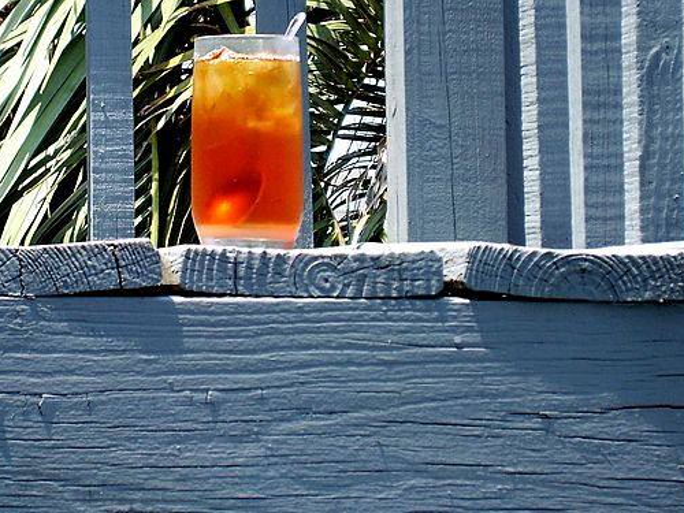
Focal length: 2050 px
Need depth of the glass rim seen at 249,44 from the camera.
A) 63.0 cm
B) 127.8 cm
B)

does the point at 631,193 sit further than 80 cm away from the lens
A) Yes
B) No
A)

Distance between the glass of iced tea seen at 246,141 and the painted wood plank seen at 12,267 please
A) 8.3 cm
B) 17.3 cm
B)

